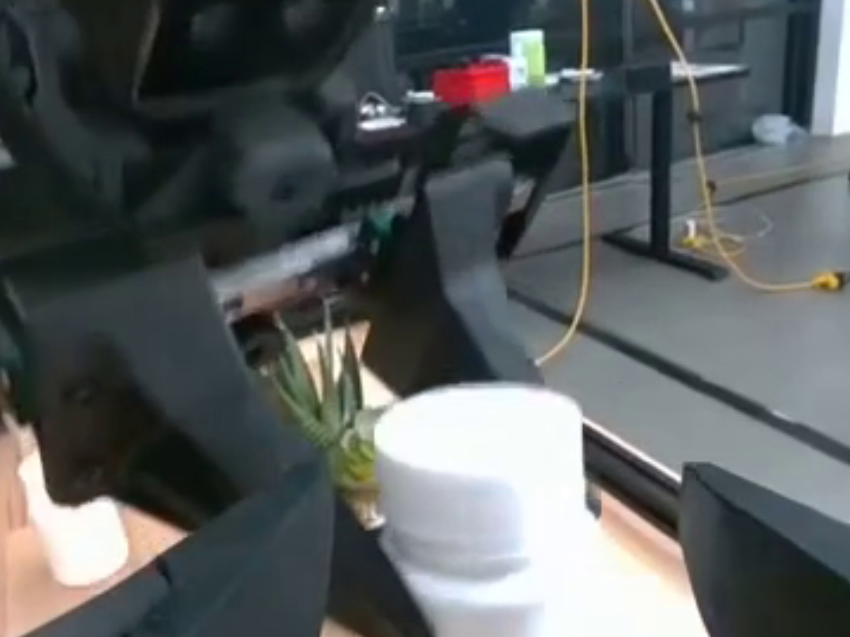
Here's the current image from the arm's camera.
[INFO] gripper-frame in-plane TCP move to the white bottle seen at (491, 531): Left 0 centimetres and down 1 centimetre
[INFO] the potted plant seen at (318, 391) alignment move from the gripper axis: Left 8 centimetres and down 10 centimetres
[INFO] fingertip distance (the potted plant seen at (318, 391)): 29 centimetres
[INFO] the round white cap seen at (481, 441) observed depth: 12 centimetres
